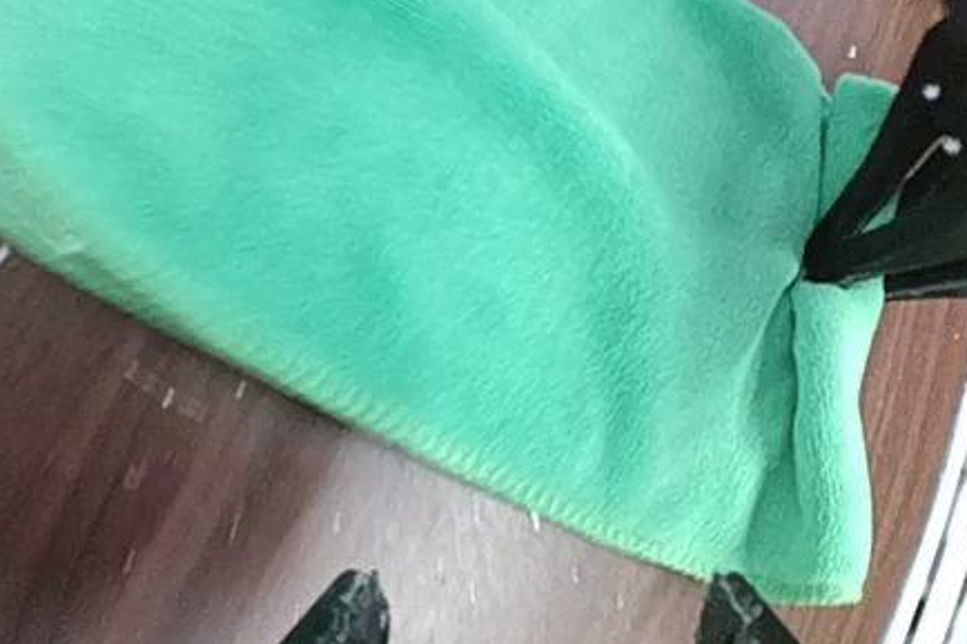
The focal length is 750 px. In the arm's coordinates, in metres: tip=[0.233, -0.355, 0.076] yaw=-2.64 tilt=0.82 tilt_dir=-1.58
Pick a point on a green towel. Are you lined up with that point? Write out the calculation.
Green towel: pixel (284, 54)
Where the gripper would land if lowered vertically: (397, 539)
Gap right in the image ~ -0.034 m
Gap up in the image ~ 0.100 m
Image right, in the arm's axes = (cos(yaw), sin(yaw)) = (cos(-2.64), sin(-2.64)) = (-0.877, -0.481)
Image up, in the arm's axes = (-sin(yaw), cos(yaw)) = (0.481, -0.877)
Move = gap right * image right + gap up * image up = -0.034 * (-0.877, -0.481) + 0.100 * (0.481, -0.877) = (0.078, -0.071) m
Goal = tip + move = (0.233, -0.355) + (0.078, -0.071) = (0.311, -0.426) m
Distance to move = sqrt(0.078**2 + (-0.071)**2) = 0.105 m
Lined up (within 0.02 m)? 0.105 >= 0.02, so no
